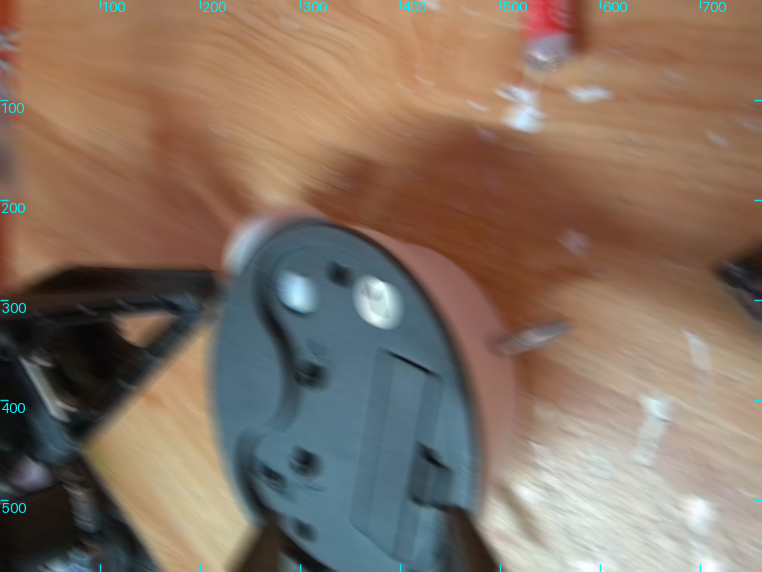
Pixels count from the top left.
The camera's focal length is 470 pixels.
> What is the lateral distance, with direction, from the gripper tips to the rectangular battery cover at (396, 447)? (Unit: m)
0.008 right
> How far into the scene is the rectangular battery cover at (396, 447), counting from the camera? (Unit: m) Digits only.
0.136
